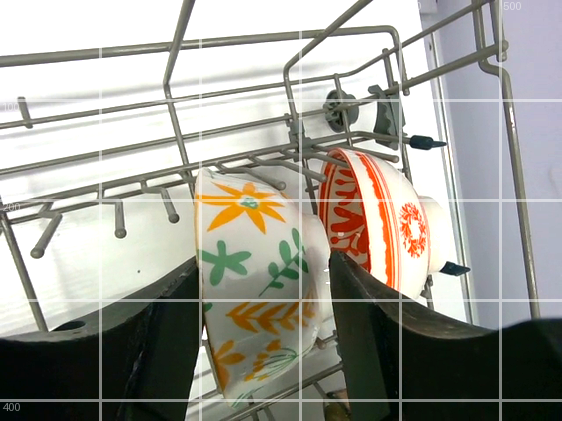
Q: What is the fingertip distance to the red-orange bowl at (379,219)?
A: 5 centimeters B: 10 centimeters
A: A
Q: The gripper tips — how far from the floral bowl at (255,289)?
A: 2 centimeters
